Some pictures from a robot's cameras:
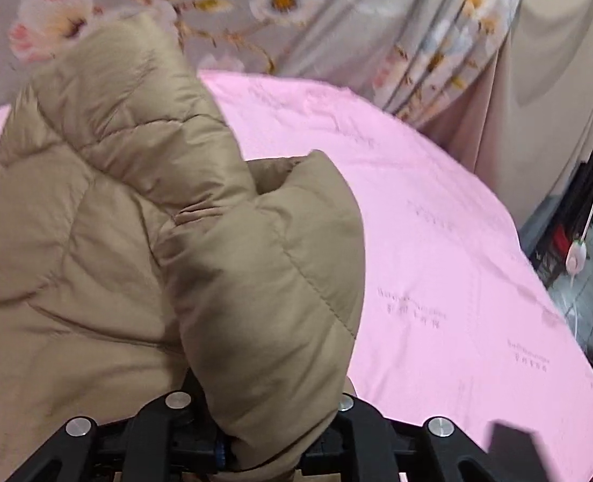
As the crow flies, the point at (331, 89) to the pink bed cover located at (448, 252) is 0.470 meters.
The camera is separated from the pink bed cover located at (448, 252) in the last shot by 0.477 meters.
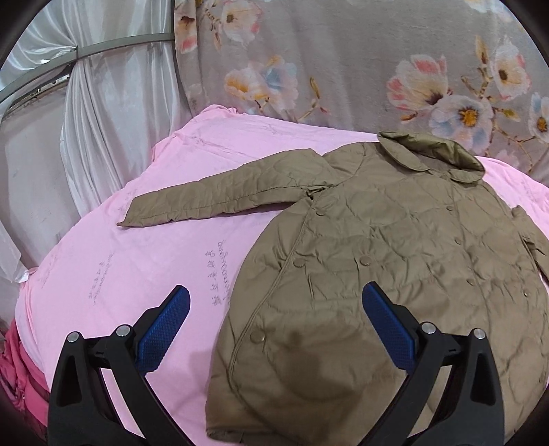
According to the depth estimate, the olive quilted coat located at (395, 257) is 0.208 meters from the camera.
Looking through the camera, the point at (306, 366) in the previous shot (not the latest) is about 0.070 meters away.
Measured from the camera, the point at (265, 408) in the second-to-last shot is 0.065 meters away.
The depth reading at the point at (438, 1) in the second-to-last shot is 0.579 meters.
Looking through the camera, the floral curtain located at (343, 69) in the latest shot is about 0.431 meters away.
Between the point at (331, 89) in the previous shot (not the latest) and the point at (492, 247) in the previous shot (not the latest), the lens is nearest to the point at (492, 247) in the previous shot (not the latest).
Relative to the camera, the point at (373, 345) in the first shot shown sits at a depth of 0.317 meters.
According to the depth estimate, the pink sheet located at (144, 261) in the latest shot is 0.272 meters from the camera.
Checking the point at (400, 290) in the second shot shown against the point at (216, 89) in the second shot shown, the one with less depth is the point at (400, 290) in the second shot shown.
